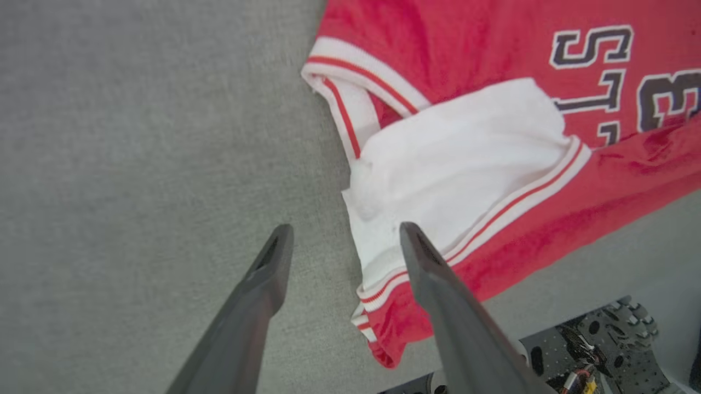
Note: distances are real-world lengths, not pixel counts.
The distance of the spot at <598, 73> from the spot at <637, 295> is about 0.190m.
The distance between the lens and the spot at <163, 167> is 0.159m.
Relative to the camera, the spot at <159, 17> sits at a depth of 0.156m.
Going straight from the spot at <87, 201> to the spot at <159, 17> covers 0.119m.
